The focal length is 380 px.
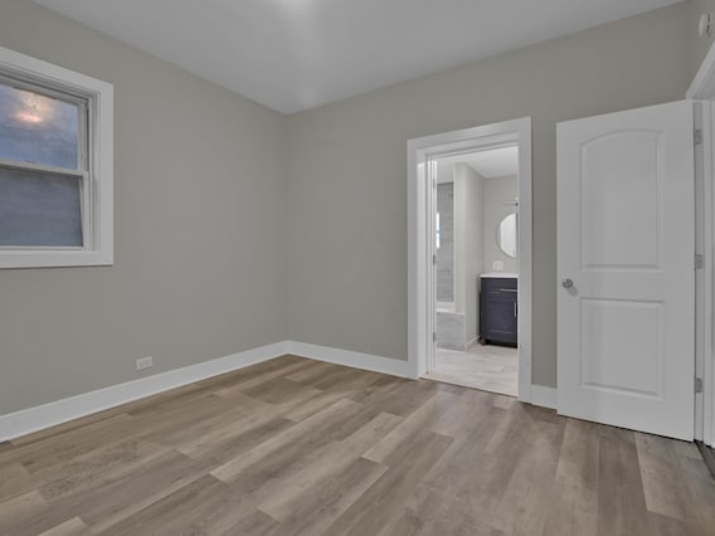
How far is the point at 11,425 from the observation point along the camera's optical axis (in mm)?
2278

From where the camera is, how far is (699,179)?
237 cm

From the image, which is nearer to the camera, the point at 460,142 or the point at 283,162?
the point at 460,142

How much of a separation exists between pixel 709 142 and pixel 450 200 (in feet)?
12.5

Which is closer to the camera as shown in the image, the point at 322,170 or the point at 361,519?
the point at 361,519

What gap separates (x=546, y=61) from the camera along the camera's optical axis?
9.49ft

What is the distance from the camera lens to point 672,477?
1998 millimetres

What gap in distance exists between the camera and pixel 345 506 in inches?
67.5

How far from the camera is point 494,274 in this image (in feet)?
17.8

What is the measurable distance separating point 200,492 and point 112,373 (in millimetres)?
1503

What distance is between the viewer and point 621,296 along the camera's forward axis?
2.57 meters

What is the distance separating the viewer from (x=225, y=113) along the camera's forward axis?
143 inches

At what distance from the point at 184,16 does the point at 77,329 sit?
2.27 meters

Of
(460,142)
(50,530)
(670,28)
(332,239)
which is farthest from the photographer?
(332,239)

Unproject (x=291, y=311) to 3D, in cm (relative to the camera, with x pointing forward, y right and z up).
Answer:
(436, -77, -50)

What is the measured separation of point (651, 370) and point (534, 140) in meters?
1.75

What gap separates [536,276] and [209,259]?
280 centimetres

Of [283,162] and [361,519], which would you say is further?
[283,162]

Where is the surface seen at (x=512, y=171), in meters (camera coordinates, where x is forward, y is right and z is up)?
(5.78, 2.30, 1.43)

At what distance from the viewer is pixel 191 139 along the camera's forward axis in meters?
3.32

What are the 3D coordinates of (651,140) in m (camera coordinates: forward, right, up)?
(2.48, 1.84, 0.80)

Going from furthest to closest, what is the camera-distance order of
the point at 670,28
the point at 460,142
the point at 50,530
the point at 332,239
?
the point at 332,239 → the point at 460,142 → the point at 670,28 → the point at 50,530

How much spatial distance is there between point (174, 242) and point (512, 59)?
3112 mm
